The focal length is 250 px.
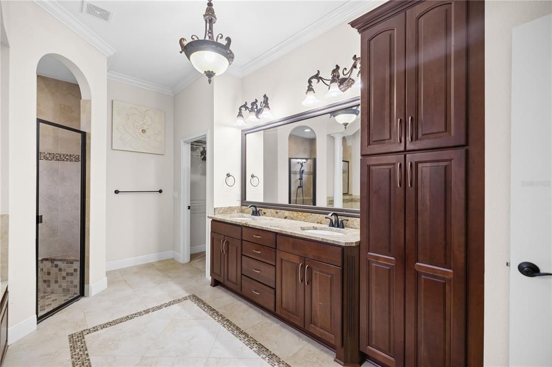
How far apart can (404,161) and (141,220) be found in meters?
3.94

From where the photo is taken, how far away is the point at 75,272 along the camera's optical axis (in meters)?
2.88

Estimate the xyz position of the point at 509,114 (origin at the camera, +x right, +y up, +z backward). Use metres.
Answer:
(1.12, 0.33, -1.22)

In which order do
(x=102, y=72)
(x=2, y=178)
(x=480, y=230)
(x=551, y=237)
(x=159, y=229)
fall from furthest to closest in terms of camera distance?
(x=159, y=229) → (x=102, y=72) → (x=2, y=178) → (x=480, y=230) → (x=551, y=237)

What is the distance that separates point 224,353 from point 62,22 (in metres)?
3.42

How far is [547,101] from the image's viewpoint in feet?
3.61

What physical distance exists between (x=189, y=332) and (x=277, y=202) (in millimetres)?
1603

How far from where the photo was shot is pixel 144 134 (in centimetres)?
404

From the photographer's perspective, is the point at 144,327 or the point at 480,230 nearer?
the point at 480,230

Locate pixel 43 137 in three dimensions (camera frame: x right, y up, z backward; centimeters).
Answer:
(-245, 49, -266)

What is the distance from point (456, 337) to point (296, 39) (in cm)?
293

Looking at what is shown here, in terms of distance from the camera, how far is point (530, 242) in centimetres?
113

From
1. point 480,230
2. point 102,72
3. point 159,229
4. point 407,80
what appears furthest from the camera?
point 159,229

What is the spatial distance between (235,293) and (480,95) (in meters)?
2.82

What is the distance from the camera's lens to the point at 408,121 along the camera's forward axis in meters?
1.55

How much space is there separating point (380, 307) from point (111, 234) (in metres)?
3.78

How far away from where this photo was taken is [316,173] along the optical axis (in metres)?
2.71

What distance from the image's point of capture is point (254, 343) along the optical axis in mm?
2033

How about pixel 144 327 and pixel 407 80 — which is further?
pixel 144 327

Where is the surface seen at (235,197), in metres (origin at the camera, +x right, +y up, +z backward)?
(-0.57, -0.20, -3.58)

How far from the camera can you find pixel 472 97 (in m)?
1.33

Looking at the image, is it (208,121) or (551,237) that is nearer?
(551,237)

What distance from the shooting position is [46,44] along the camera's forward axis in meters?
2.36
